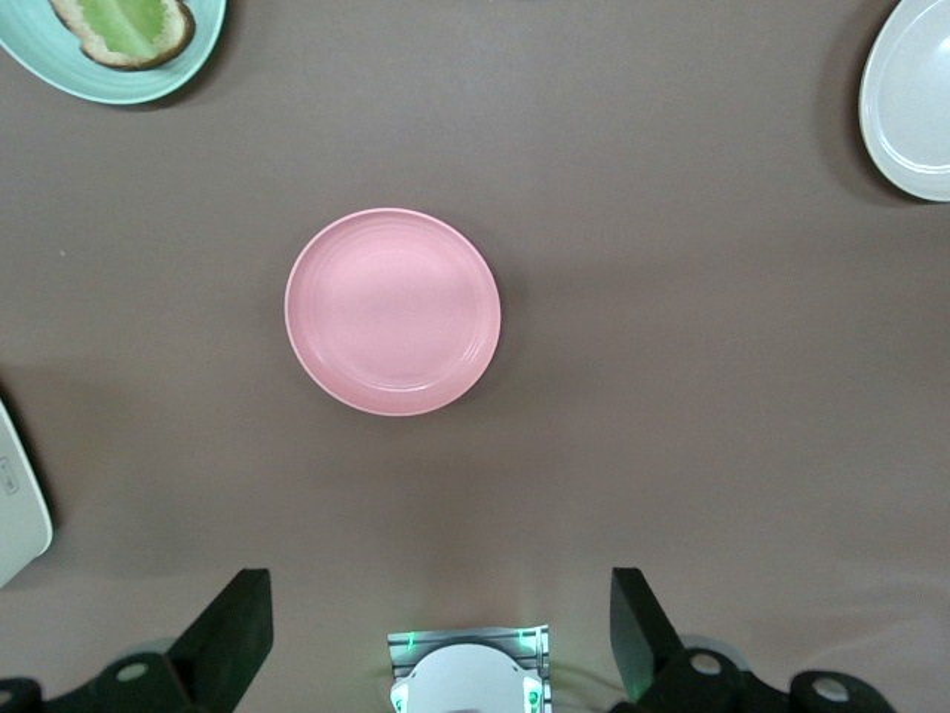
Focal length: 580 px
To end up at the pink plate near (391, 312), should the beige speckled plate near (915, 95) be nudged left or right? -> Left.
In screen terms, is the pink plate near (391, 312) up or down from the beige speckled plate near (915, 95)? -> Down.
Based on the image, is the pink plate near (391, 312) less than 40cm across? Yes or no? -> Yes.
